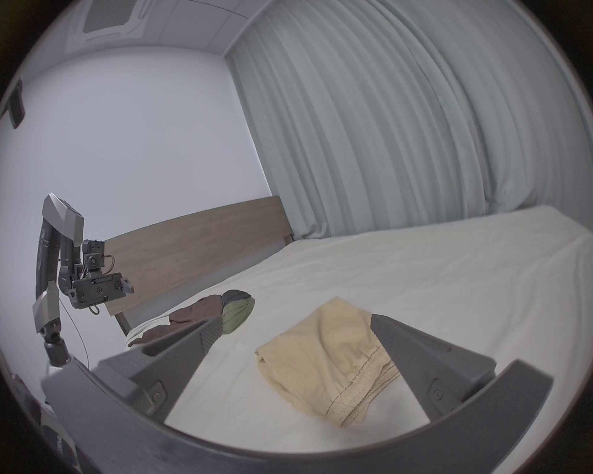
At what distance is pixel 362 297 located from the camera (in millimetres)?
425

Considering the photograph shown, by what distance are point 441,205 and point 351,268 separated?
2.405 feet

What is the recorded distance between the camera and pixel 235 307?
1.719 ft

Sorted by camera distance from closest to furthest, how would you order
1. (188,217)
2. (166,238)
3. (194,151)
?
1. (166,238)
2. (188,217)
3. (194,151)

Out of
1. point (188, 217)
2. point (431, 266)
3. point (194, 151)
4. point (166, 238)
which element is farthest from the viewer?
point (194, 151)

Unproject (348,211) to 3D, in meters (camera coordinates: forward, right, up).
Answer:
(1.142, 0.387, 0.194)

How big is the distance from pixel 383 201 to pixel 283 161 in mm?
886

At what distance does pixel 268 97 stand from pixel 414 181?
4.524 ft

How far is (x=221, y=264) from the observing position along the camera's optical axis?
1.02 meters

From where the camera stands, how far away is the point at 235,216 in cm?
116.1

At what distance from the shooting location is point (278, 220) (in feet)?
4.76

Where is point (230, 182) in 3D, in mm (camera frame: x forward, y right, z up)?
(1237, -540, 456)

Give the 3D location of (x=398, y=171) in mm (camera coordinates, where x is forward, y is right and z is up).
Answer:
(831, 626, 404)

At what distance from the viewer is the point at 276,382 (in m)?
0.22

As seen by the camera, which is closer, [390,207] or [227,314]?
[227,314]

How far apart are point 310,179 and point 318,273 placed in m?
0.85

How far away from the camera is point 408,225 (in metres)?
0.90

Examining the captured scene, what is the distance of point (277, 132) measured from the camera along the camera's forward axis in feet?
4.06

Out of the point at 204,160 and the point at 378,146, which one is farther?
the point at 204,160

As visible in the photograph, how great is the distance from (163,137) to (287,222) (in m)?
1.27

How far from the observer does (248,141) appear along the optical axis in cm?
140.9

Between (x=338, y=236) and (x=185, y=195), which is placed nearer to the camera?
(x=185, y=195)

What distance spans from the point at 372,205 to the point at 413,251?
53.2 centimetres
